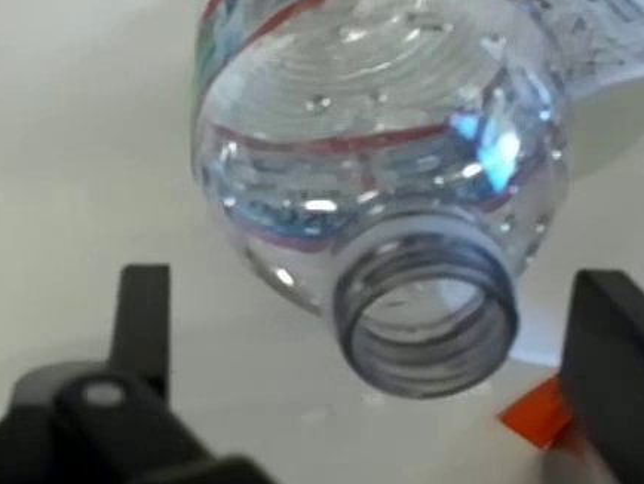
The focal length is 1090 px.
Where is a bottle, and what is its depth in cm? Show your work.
Position in the image: (379, 152)
Edge pixels: (195, 90), (560, 90)
Apparent size = 560 - 195 = 365 px
Physical size ~ 6.1 cm
Depth = focal length * physical size / apparent size = 1090 * 6.1 / 365 = 18.2 cm
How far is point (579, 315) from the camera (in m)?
0.16
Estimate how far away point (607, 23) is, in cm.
23.7
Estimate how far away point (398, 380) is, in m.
0.15
